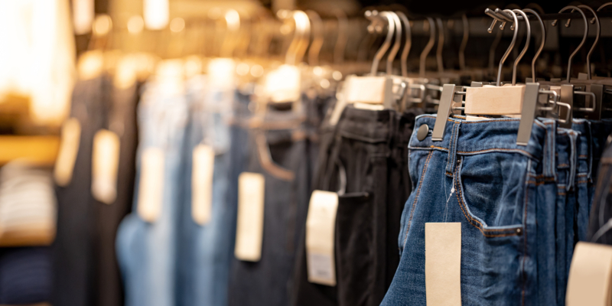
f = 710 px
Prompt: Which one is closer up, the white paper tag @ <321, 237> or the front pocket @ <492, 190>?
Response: front pocket

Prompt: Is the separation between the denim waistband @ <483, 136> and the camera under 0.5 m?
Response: no

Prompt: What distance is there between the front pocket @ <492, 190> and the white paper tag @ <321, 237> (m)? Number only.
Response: 0.313

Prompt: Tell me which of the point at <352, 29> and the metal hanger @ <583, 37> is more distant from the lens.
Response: point at <352, 29>

